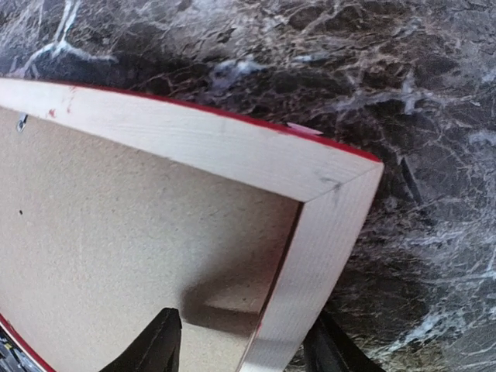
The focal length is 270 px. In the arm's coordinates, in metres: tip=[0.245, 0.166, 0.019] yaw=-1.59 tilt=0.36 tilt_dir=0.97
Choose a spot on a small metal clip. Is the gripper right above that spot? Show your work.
Small metal clip: at (21, 123)
Where the gripper would land: (244, 316)
Offset right in the picture ≈ -0.127 m
Offset up in the picture ≈ 0.083 m
Picture right, in the arm's axes = (cos(yaw), sin(yaw)) = (cos(-1.59), sin(-1.59)) = (-0.019, -1.000)
Picture up, in the arm's axes = (-sin(yaw), cos(yaw)) = (1.000, -0.019)
Move = offset right * picture right + offset up * picture up = -0.127 * (-0.019, -1.000) + 0.083 * (1.000, -0.019) = (0.085, 0.125) m
New position = tip + move = (0.245, 0.166) + (0.085, 0.125) = (0.330, 0.291) m
Distance to move = sqrt(0.085^2 + 0.125^2) = 0.151 m
Lined up (within 0.02 m)? 0.151 >= 0.02, so no
